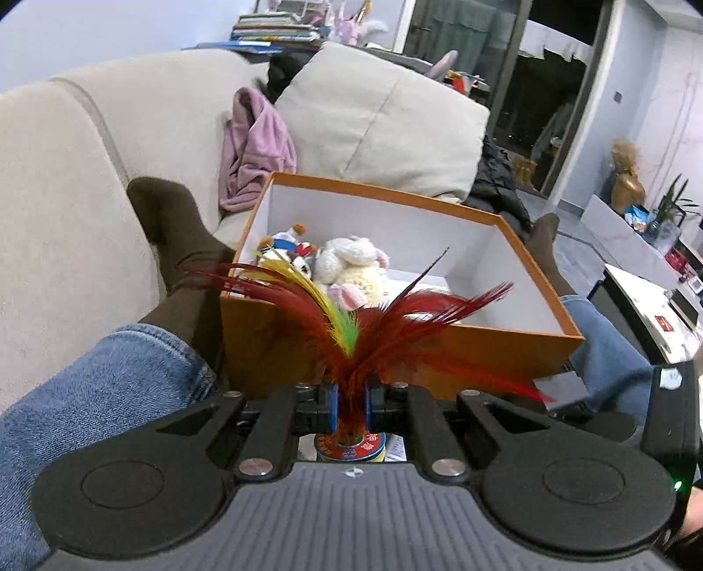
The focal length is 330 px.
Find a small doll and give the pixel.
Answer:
[288,244]

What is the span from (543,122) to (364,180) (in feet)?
11.274

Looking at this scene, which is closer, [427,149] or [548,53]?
[427,149]

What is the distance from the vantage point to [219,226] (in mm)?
488

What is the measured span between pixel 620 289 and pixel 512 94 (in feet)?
9.921

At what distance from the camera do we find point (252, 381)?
25.0 centimetres

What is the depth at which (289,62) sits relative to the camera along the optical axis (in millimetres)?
602

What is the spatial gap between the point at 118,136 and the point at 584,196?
327.1cm

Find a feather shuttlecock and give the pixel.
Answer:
(374,325)

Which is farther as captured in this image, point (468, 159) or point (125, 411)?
point (468, 159)

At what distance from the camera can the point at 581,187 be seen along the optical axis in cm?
235.4

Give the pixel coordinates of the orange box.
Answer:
(439, 351)

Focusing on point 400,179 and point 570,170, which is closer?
point 400,179

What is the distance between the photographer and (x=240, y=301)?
0.203m

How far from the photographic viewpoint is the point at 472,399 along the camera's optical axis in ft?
0.292

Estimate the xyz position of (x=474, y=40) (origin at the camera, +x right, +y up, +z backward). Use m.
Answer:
(1.045, 2.230, -2.069)

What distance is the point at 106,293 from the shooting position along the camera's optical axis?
243mm

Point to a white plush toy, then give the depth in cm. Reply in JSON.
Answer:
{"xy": [351, 263], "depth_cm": 33.4}

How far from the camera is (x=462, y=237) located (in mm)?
397

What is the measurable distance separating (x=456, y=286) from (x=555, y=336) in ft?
0.696

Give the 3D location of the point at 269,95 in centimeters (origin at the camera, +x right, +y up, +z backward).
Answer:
(-20.3, 47.9, -66.3)
